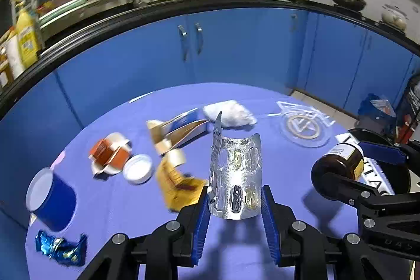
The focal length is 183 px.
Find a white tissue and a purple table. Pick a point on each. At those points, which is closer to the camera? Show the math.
White tissue: at (229, 113), depth ≈ 26.0 cm
Purple table: at (124, 219), depth ≈ 17.0 cm
Comparison: 17.0 < 26.0
Answer: purple table
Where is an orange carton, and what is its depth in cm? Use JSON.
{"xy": [108, 156], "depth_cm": 20.9}
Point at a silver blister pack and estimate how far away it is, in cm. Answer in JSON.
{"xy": [237, 178], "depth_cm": 12.4}
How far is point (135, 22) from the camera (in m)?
0.30
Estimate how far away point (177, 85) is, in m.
0.51
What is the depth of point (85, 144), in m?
0.25
